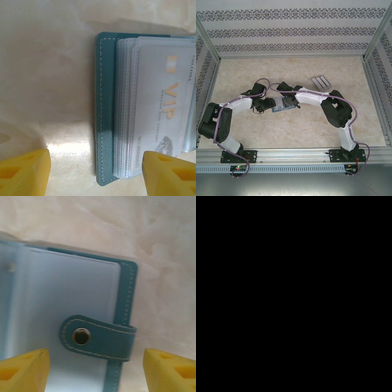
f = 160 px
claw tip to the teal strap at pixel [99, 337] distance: 0.014 m.
